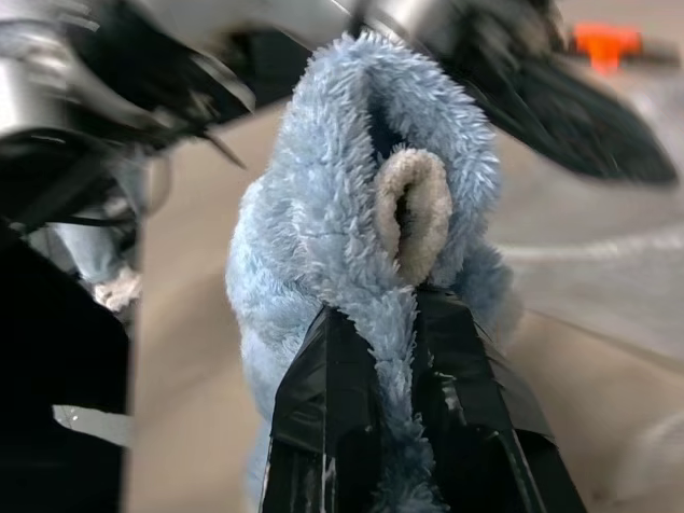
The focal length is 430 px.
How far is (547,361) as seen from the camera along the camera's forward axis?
7.13 inches

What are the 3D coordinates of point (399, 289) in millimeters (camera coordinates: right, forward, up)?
(9, 69, -5)

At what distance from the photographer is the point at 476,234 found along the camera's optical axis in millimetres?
80

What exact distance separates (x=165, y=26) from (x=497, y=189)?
0.175 meters

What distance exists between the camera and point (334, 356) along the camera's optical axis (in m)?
0.064

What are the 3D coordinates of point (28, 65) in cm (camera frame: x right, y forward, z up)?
(-14.3, 19.0, 8.7)

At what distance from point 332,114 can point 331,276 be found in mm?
26

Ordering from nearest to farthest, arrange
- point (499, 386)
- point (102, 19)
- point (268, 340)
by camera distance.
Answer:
1. point (499, 386)
2. point (268, 340)
3. point (102, 19)

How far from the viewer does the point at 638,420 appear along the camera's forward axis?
0.501ft

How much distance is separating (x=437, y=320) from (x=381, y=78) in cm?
4.2

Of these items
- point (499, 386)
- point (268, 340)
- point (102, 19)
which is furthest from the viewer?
point (102, 19)

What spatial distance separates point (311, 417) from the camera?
0.058 metres

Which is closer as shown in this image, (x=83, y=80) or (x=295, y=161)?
(x=295, y=161)

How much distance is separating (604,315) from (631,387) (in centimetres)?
3.4

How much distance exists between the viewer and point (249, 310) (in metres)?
0.106

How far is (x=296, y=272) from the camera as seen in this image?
81 millimetres

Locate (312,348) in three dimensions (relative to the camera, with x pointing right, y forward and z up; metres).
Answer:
(-0.004, 0.066, -0.014)

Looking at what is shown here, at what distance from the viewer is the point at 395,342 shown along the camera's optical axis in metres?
0.066

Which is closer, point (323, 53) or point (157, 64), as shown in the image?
point (323, 53)

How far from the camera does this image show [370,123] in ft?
0.261

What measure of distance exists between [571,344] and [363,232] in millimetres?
156

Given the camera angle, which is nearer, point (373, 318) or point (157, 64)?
point (373, 318)
